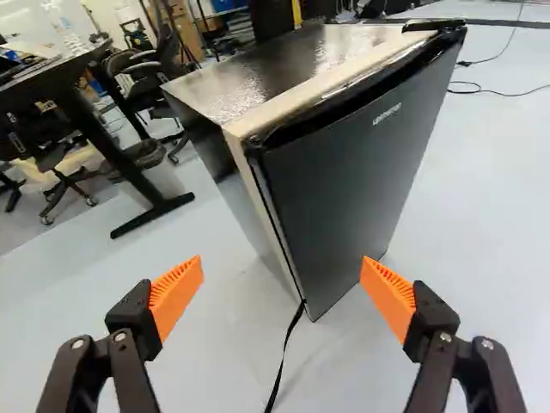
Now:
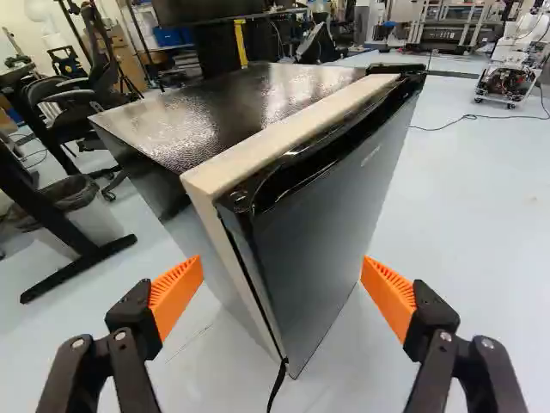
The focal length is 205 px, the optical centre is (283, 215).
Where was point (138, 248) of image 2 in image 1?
[195, 203]
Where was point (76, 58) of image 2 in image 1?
[144, 31]
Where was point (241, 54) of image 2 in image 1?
[296, 12]
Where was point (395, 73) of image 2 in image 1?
[431, 30]
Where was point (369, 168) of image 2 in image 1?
[389, 127]
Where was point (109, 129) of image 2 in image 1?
[175, 95]
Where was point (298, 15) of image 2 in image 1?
out of view
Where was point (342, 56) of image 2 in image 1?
[413, 6]
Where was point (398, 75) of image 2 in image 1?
[434, 32]
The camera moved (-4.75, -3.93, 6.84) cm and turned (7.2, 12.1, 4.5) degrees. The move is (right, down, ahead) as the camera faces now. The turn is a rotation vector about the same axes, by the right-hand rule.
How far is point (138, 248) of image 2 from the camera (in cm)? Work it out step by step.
In image 1: (195, 203)
Lens distortion: small
With the camera's turn undone = (195, 203) rotated by (-7.2, -12.1, -4.5) degrees = (138, 239)
Parallax in y = 239 - 248 = -9 px, too small to triangulate
Depth by eye ≈ 112.9 cm
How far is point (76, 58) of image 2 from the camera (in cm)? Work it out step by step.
In image 1: (144, 31)
Lens distortion: too large to triangulate
Depth by eye ≈ 205.9 cm
